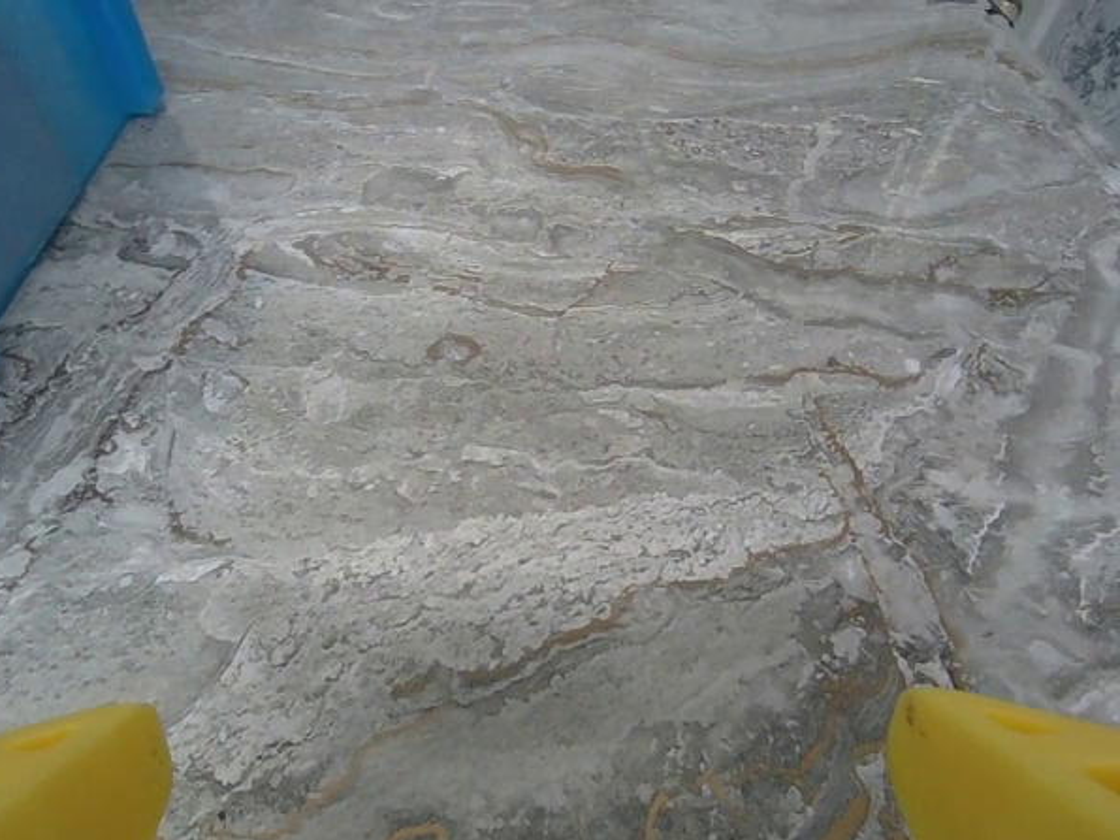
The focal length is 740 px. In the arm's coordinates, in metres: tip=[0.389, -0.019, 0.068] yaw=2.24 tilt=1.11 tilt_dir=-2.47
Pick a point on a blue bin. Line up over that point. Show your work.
Blue bin: pixel (31, 85)
Where the gripper would land: (530, 820)
Offset right in the picture ≈ -0.139 m
Offset up in the picture ≈ 0.185 m
Picture right, in the arm's axes = (cos(yaw), sin(yaw)) = (cos(2.24), sin(2.24)) = (-0.620, 0.784)
Picture up, in the arm's axes = (-sin(yaw), cos(yaw)) = (-0.784, -0.620)
Move = offset right × picture right + offset up × picture up = -0.139 × (-0.620, 0.784) + 0.185 × (-0.784, -0.620) = (-0.059, -0.224) m
Target = tip + move = (0.389, -0.019) + (-0.059, -0.224) = (0.330, -0.243) m
Length of the move = √((-0.059)² + (-0.224)²) = 0.232 m
Already lined up (within 0.02 m)? 0.232 ≥ 0.02, so no
